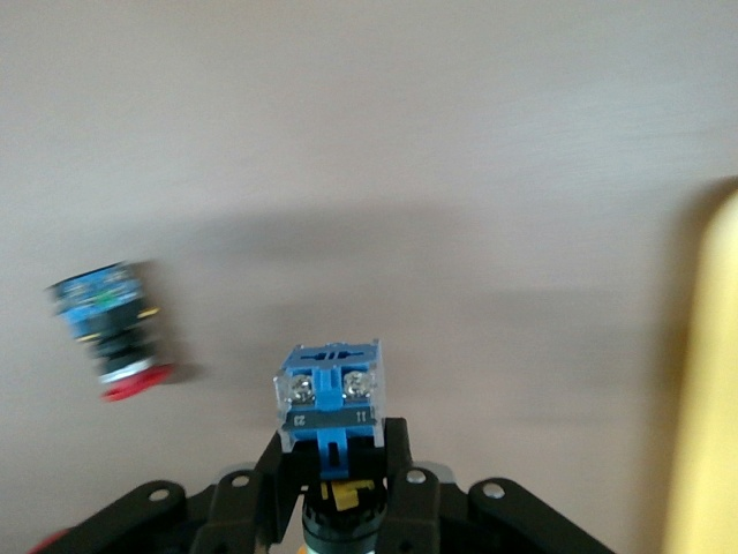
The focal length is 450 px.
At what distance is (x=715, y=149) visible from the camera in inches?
8.57

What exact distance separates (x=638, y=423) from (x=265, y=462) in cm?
21.8

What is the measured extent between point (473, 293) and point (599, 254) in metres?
0.069

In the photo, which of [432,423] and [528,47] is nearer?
[528,47]

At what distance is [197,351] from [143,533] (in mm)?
199

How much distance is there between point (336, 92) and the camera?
24.4 cm

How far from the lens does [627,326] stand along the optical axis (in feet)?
0.786

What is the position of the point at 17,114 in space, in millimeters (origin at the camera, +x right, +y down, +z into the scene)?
(-222, -103, 277)

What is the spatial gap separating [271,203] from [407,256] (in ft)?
0.279

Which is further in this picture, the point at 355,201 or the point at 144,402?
the point at 144,402

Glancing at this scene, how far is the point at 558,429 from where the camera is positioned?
0.257m

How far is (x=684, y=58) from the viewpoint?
0.702ft

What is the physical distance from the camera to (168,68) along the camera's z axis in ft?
0.841

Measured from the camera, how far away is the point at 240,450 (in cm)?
29.4

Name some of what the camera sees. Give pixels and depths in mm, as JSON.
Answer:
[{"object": "button", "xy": [332, 398], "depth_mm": 135}]

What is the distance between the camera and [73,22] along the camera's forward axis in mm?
260

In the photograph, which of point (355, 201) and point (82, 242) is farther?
point (82, 242)

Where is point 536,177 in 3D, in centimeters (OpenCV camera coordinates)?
(8.7, -5.4, 23.5)
